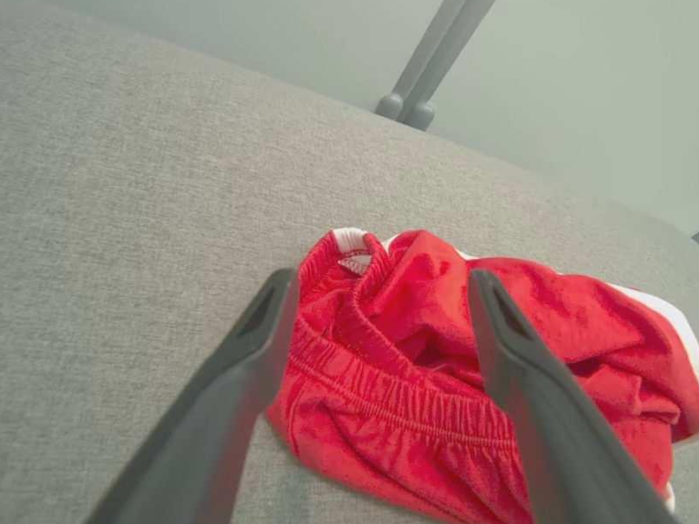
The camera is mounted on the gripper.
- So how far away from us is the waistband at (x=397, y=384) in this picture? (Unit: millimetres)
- 174mm
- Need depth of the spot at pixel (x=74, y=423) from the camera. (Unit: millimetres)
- 146mm
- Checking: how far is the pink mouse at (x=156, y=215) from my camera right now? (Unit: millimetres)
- not in this picture
